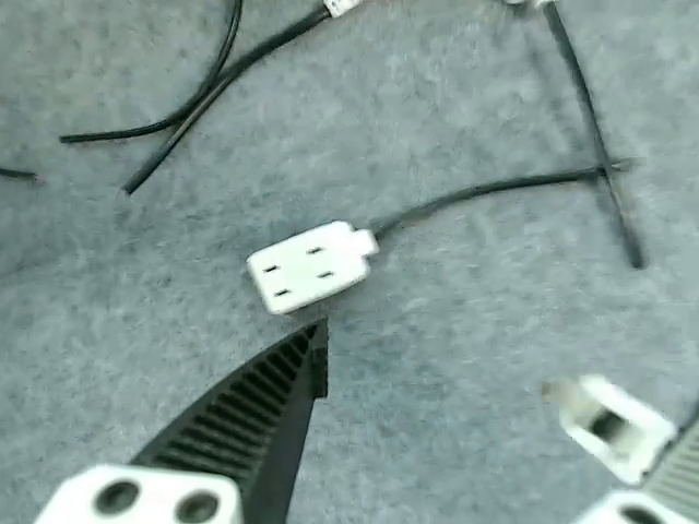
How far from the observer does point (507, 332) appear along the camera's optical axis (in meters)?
0.238

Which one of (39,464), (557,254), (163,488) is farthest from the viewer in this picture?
(39,464)

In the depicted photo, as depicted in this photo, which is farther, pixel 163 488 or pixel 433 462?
pixel 433 462

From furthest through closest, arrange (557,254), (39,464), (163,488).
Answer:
1. (39,464)
2. (557,254)
3. (163,488)

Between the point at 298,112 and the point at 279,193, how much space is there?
4.0 cm

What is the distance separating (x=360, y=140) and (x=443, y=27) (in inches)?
2.53

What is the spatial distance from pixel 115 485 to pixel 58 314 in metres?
0.212

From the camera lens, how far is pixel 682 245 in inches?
9.04

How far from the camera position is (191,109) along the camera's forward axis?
24.0cm

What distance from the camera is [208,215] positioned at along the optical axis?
0.800 ft

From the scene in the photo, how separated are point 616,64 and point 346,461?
0.747 feet

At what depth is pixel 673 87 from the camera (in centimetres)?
22.6

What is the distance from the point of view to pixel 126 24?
0.793ft

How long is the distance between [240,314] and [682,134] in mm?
224

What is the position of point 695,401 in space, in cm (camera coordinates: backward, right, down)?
(-23.4, 16.5, 6.6)

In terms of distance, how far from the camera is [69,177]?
0.813 feet

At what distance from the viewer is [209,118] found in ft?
0.791

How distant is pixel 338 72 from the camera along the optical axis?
0.236 metres

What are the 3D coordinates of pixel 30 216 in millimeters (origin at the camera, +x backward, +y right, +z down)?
(-250, -161, -23)

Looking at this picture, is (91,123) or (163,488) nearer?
(163,488)

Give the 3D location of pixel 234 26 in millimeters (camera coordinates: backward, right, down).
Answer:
(-232, -54, -110)
